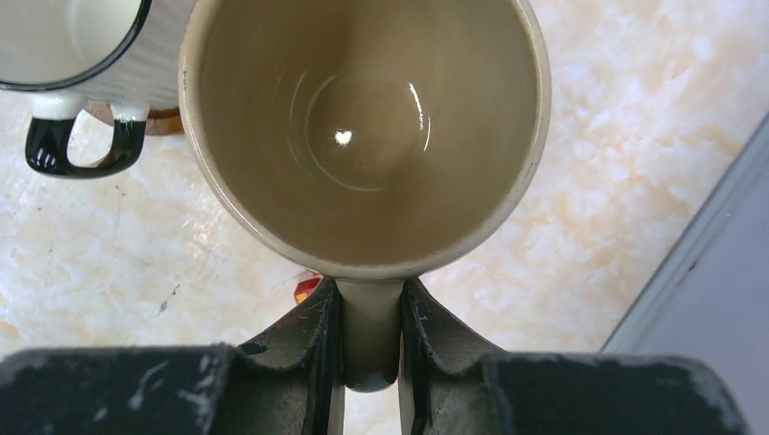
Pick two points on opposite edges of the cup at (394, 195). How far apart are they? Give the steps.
Real size ≈ 7.0 cm
Edges: (217, 195), (521, 195)
Apparent size = 521 - 217 = 304 px
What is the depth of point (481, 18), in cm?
10.4
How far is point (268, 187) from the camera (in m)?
0.11
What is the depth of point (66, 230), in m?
0.24
